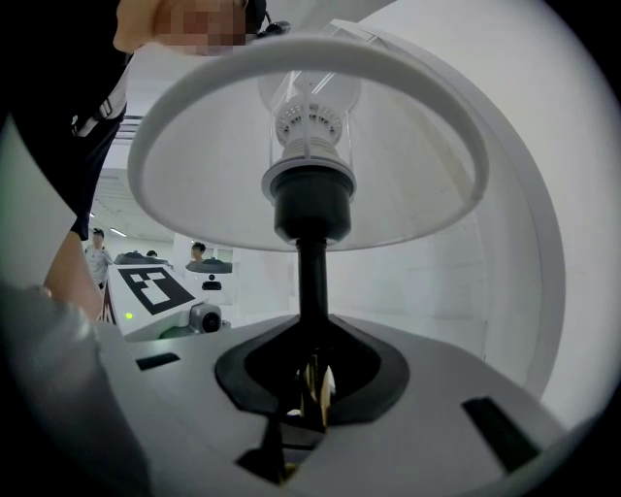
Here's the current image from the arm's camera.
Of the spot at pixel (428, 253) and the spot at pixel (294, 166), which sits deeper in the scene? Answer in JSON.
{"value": "spot at pixel (428, 253)"}
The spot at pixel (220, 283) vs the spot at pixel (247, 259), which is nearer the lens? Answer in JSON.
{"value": "spot at pixel (247, 259)"}
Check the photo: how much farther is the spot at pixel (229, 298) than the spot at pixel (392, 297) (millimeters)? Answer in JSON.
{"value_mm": 774}
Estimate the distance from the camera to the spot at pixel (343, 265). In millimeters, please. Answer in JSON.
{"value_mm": 429}
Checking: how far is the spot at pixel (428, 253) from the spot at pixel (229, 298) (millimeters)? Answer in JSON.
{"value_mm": 1316}
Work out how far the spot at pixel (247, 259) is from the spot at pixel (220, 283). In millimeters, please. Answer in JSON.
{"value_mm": 783}
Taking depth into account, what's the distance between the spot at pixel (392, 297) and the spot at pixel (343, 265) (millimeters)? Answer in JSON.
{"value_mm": 169}
